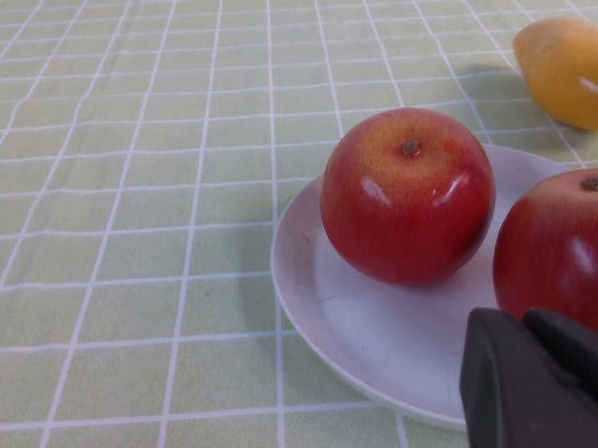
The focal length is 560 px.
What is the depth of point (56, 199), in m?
0.35
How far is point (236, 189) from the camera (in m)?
0.35
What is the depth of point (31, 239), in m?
0.33
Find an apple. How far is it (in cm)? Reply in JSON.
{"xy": [407, 196], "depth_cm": 23.2}
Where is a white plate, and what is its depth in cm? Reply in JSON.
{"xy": [391, 340], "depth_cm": 25.8}
